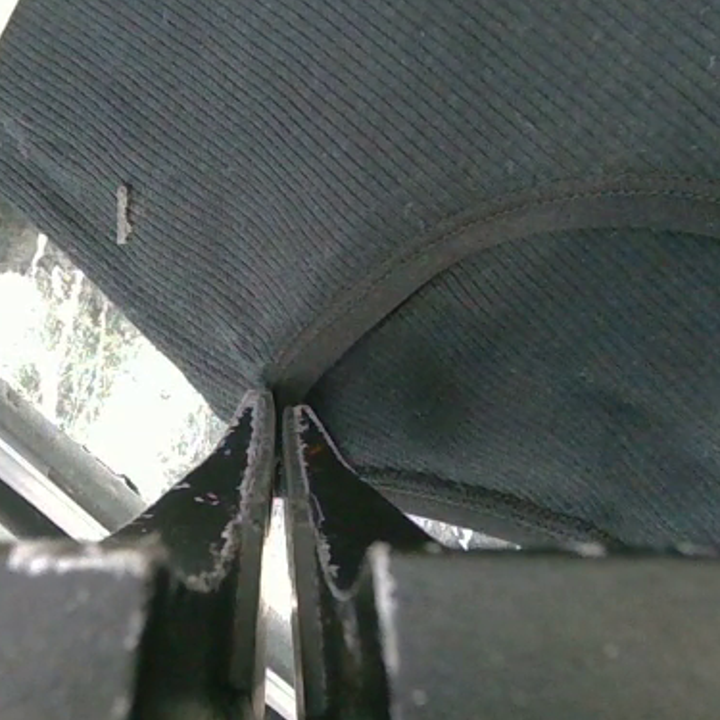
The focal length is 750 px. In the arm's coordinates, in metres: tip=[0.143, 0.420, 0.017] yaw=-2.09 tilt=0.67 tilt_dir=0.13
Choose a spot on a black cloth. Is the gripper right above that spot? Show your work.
Black cloth: pixel (532, 125)
Where the gripper would land: (277, 418)
Offset right in the picture ~ 0.043 m
Offset up in the picture ~ 0.058 m
Picture right, in the arm's axes = (cos(yaw), sin(yaw)) = (cos(-2.09), sin(-2.09)) = (-0.496, -0.868)
Picture up, in the arm's axes = (-sin(yaw), cos(yaw)) = (0.868, -0.496)
Move = offset right * picture right + offset up * picture up = 0.043 * (-0.496, -0.868) + 0.058 * (0.868, -0.496) = (0.029, -0.066) m
Goal = tip + move = (0.143, 0.420) + (0.029, -0.066) = (0.172, 0.354) m
Length of the move = sqrt(0.029**2 + (-0.066)**2) = 0.072 m
Lined up (within 0.02 m)? 0.072 >= 0.02, so no
